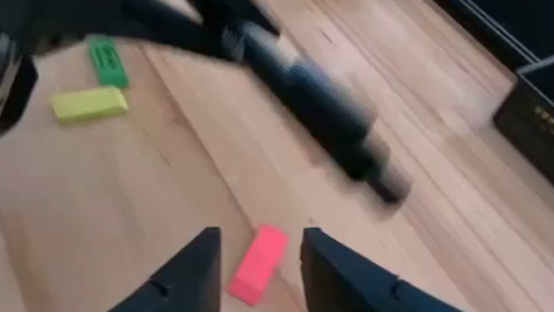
(1) Any idea how wide the pink eraser at 261,258 is?
a. 86 mm b. 40 mm c. 186 mm d. 18 mm
Solution: d
(2) what is distance of the pink eraser at 261,258 to the camera
a. 248 mm b. 424 mm c. 145 mm
Solution: a
(3) I need the length of the pink eraser at 261,258.
a. 50 mm b. 78 mm
Solution: a
(4) Say the depth of the yellow eraser at 99,102.
a. 286 mm b. 167 mm
Solution: a
